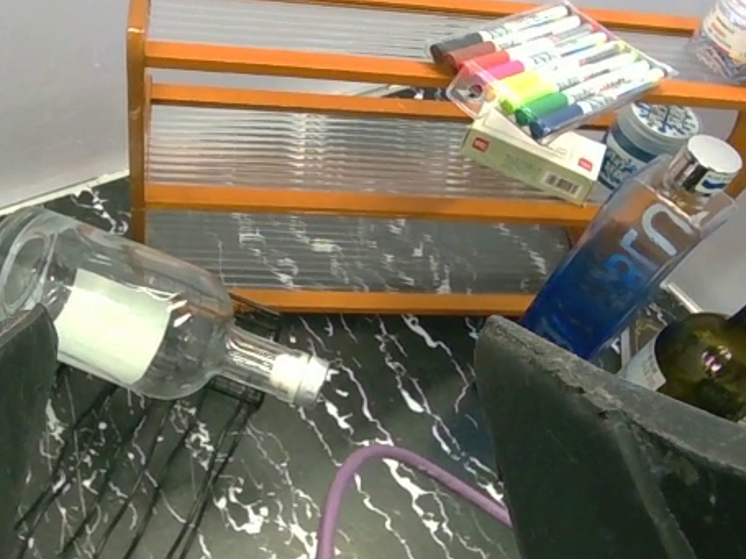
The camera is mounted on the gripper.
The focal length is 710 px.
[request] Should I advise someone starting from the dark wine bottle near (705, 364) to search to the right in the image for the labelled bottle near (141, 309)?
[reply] No
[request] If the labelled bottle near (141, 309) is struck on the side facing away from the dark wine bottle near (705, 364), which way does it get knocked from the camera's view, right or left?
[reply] Right
